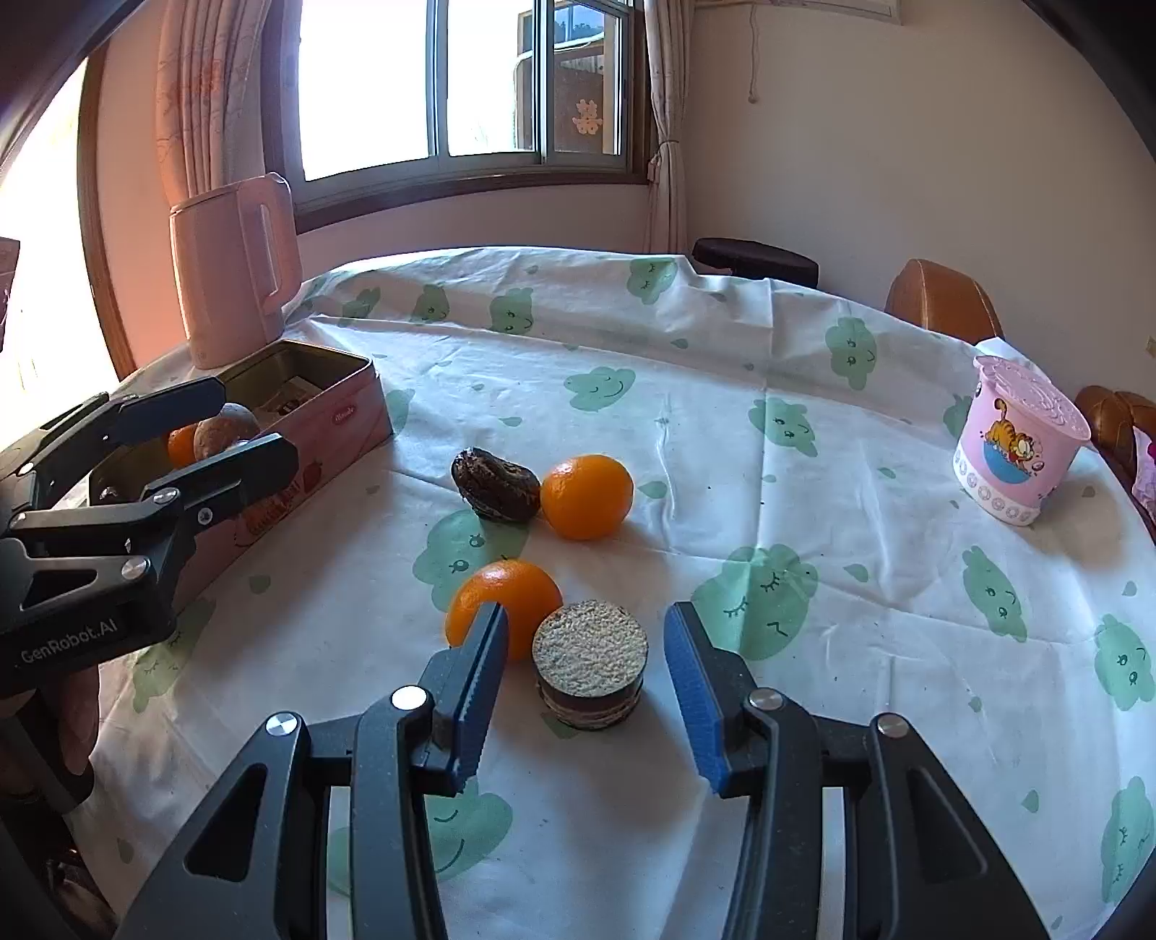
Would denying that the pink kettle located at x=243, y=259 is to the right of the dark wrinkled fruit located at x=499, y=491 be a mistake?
no
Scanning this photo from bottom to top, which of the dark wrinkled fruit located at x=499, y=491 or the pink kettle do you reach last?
the pink kettle
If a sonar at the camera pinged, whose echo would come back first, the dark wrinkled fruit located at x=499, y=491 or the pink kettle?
the dark wrinkled fruit
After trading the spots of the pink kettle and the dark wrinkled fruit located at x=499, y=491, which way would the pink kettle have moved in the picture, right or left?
right
